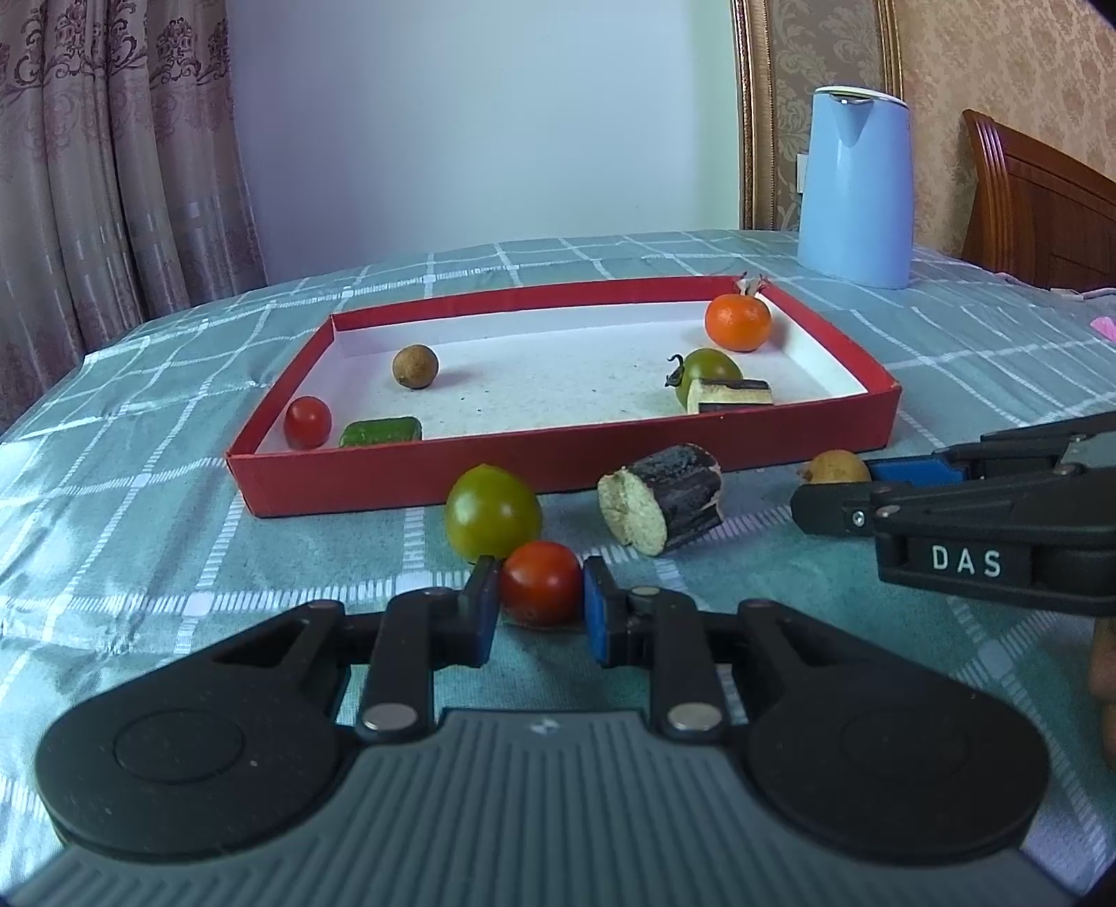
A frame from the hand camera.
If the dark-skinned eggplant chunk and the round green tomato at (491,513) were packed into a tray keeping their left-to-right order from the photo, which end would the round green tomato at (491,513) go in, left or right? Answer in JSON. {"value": "left"}
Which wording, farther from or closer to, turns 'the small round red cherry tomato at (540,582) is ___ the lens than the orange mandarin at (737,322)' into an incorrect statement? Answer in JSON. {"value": "farther from"}
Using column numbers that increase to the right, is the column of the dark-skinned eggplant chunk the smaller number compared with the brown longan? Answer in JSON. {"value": "no"}
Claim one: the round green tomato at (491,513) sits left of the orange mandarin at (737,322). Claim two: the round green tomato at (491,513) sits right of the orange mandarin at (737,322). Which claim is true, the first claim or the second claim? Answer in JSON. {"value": "the first claim"}
